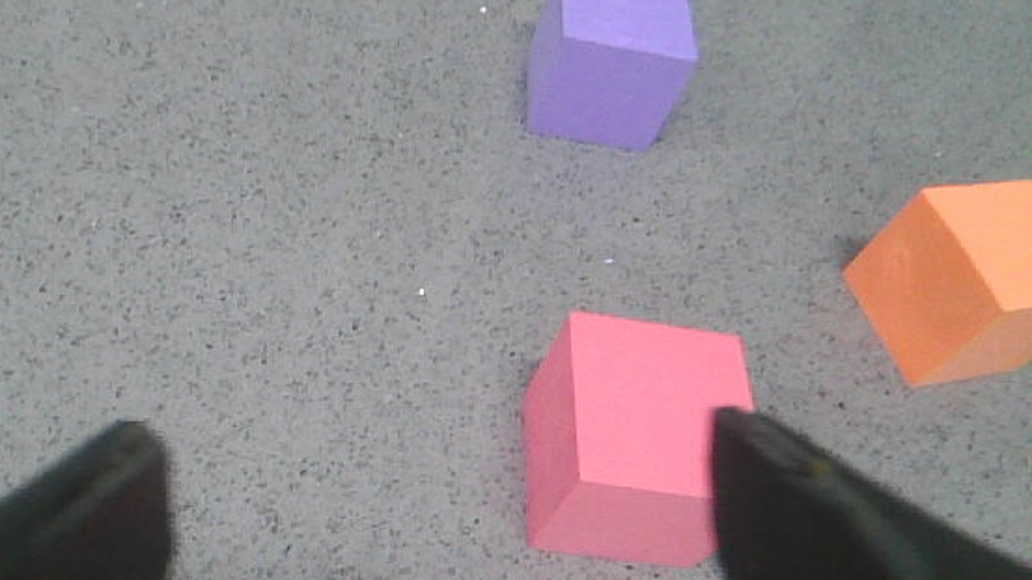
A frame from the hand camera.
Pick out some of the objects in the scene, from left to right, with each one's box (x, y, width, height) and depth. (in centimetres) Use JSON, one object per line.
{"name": "pink cube", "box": [524, 311, 230, 254], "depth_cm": 28.4}
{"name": "orange cube", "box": [844, 179, 188, 207], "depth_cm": 36.5}

